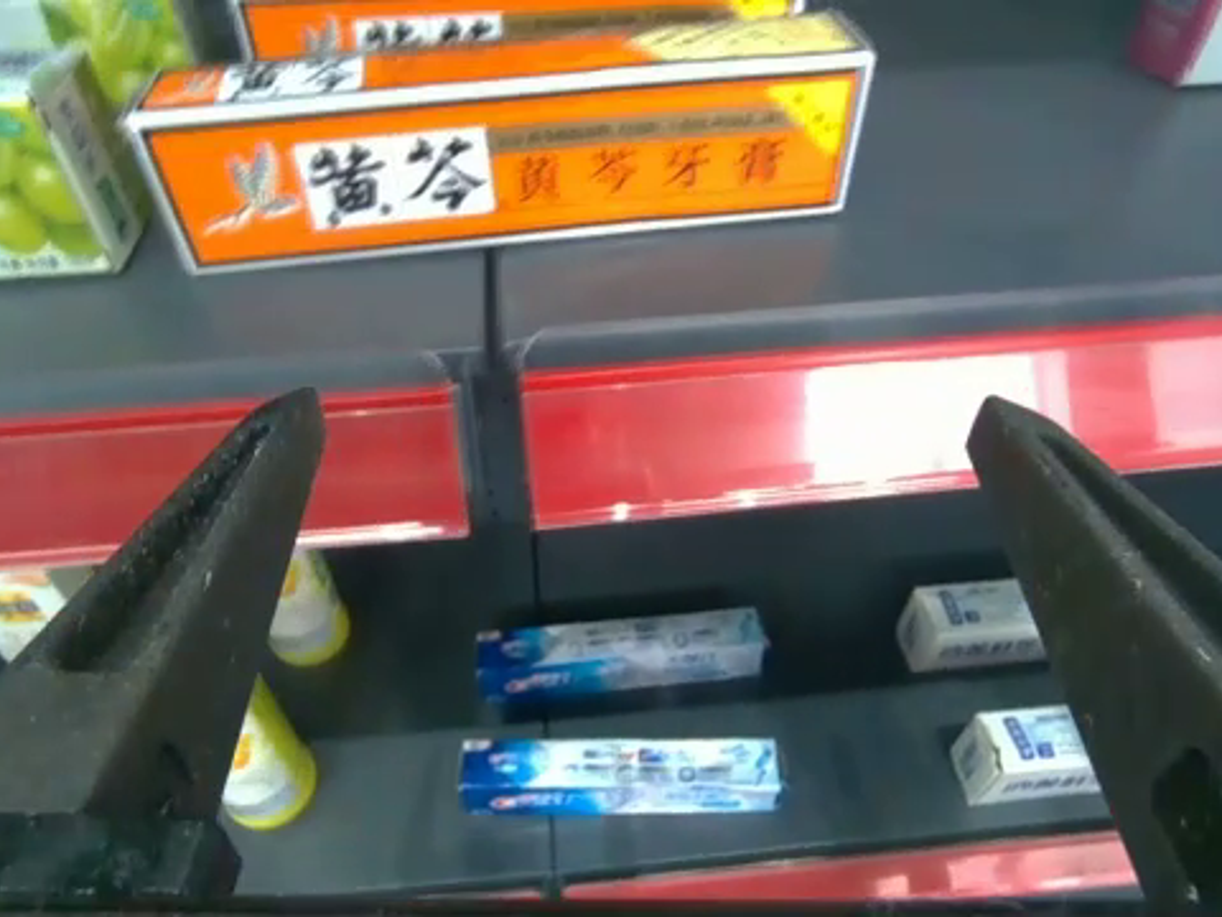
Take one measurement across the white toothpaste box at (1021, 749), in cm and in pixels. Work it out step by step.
Actual size ≈ 5.4 cm
Edge pixels: (1018, 712), (1027, 798)
Size in the image = sqrt((1027 - 1018)^2 + (798 - 712)^2) = 86 px
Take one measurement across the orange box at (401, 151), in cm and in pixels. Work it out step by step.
Actual size ≈ 18.9 cm
Edge pixels: (148, 175), (860, 110)
Size in the image = sqrt((860 - 148)^2 + (175 - 110)^2) = 715 px
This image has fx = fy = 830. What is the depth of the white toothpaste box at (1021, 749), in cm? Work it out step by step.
Distance from the camera = focal length * actual size / size in the image = 830 * 5.4 / 86 = 52.1 cm
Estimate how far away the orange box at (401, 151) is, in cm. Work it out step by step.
Distance from the camera = focal length * actual size / size in the image = 830 * 18.9 / 715 = 21.9 cm
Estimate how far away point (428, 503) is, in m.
0.22
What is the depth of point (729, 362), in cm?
21.1
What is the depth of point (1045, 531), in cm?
10.7
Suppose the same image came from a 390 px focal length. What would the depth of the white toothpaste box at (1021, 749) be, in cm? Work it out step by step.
Distance from the camera = focal length * actual size / size in the image = 390 * 5.4 / 86 = 24.5 cm
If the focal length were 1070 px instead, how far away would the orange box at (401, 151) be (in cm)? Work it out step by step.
Distance from the camera = focal length * actual size / size in the image = 1070 * 18.9 / 715 = 28.3 cm
